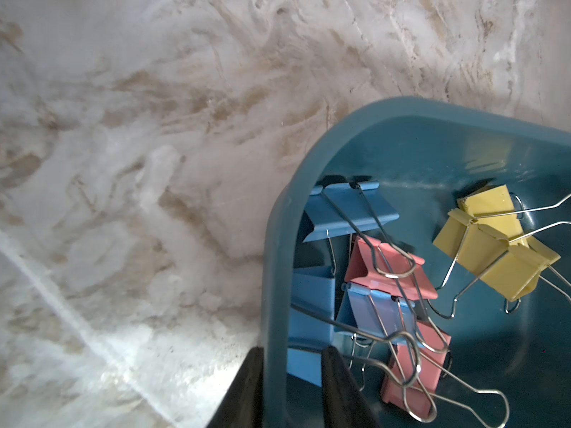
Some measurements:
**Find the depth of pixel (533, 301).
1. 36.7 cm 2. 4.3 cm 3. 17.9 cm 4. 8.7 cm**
3. 17.9 cm

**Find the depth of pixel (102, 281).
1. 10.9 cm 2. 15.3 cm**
1. 10.9 cm

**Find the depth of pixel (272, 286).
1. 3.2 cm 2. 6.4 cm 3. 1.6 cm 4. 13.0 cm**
2. 6.4 cm

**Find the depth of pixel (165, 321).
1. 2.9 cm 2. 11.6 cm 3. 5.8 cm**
2. 11.6 cm

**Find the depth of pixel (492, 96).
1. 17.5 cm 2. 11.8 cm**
1. 17.5 cm

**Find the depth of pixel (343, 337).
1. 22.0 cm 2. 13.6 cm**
2. 13.6 cm

